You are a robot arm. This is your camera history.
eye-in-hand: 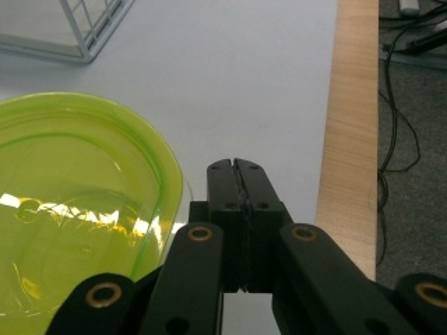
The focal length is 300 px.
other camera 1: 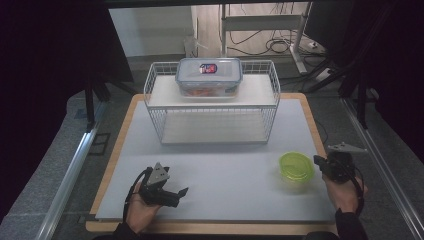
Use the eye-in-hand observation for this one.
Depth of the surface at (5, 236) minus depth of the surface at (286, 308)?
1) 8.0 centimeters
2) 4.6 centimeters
1
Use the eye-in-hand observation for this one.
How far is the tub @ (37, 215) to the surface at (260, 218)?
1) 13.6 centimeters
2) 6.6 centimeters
1
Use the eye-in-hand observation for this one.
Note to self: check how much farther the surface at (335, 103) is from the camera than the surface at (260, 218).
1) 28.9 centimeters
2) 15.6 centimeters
2
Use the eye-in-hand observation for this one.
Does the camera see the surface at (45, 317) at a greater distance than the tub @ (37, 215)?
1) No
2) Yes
1
